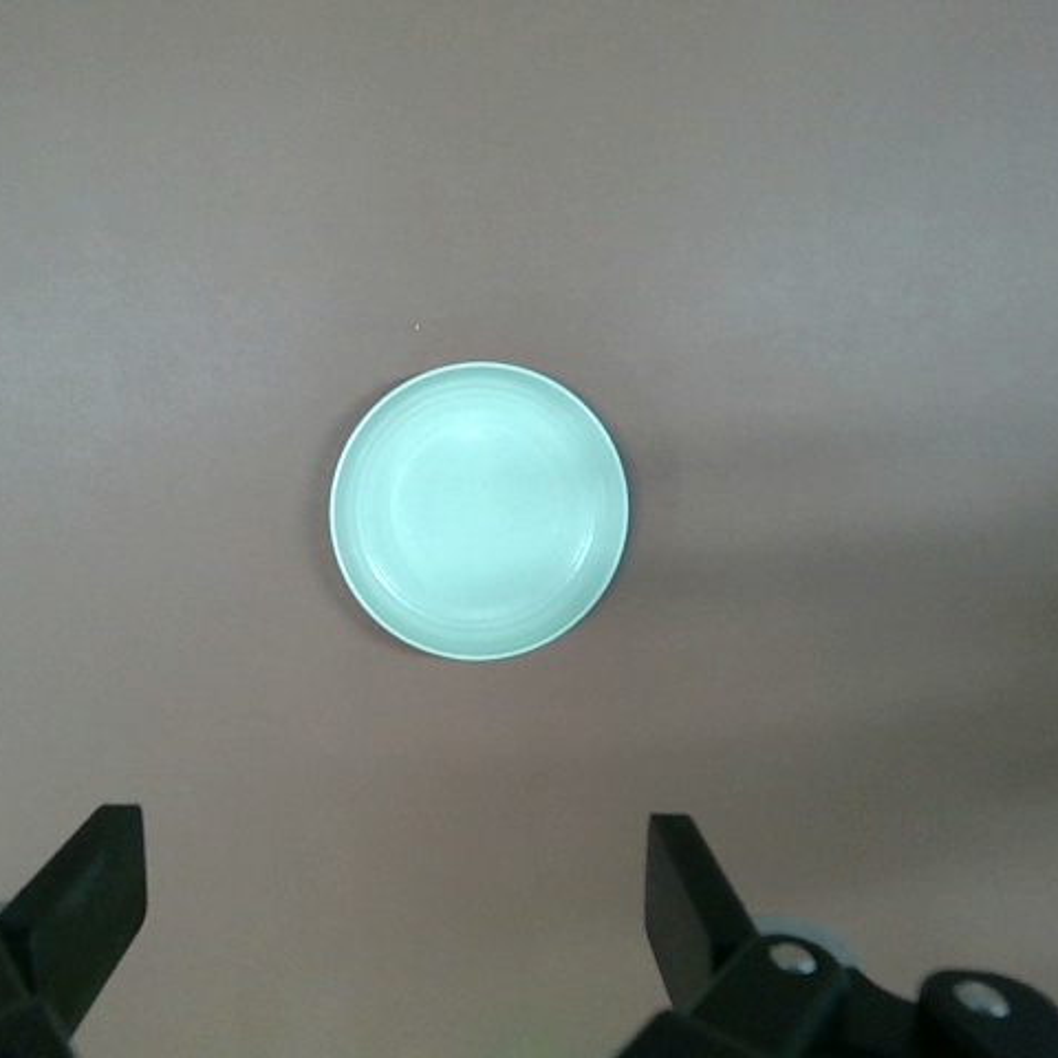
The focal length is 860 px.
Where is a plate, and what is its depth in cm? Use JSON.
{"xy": [479, 494], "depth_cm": 53.3}
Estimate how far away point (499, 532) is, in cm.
53.5
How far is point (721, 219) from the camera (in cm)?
50.5
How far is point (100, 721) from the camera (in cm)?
55.7
